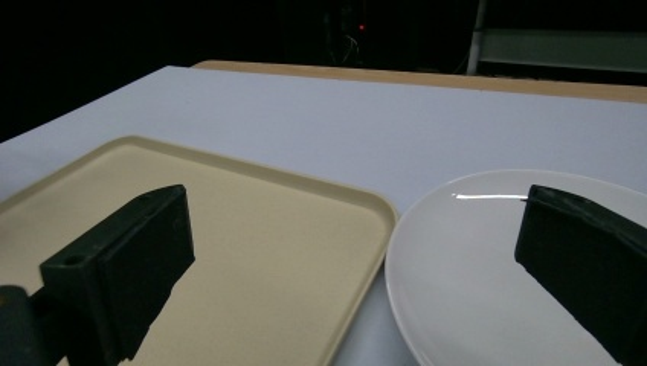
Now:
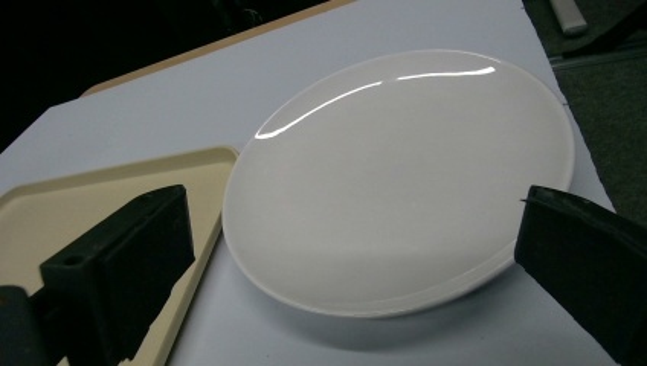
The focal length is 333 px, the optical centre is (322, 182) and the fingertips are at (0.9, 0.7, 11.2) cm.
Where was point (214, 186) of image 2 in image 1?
[355, 228]
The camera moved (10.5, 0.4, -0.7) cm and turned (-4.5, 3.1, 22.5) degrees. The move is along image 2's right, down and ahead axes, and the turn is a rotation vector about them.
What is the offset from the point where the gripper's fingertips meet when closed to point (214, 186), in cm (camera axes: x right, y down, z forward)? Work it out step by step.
Match in image 1: (355, 228)
Lens distortion: small
With the camera's turn undone = (355, 228) rotated by (4.5, -3.1, -22.5) degrees = (347, 190)
Parallax in x = 347 - 214 = 133 px
Pixels from centre = 347 - 322 = 25 px
Depth = (focal length × move right - pixels from centre × move ahead) / parallax = (333 × 10.5 - 25 × (-0.7)) / 133 = (3496.5 - (-17.5)) / 133 = 3514 / 133 = 26.4 cm
Right of the camera = (x - centre x) × depth / focal length = (214 - 322) × 26.4 / 333 = -8.6 cm
Down from the camera = (y - centre y) × depth / focal length = (186 - 182) × 26.4 / 333 = 0.3 cm
From the fingertips = (right, down, depth) - fingertips = (-8.6, 0.3, 26.4) - (0.9, 0.7, 11.2) = (-9.5, -0.4, 15.2) cm
Between the fingers? no
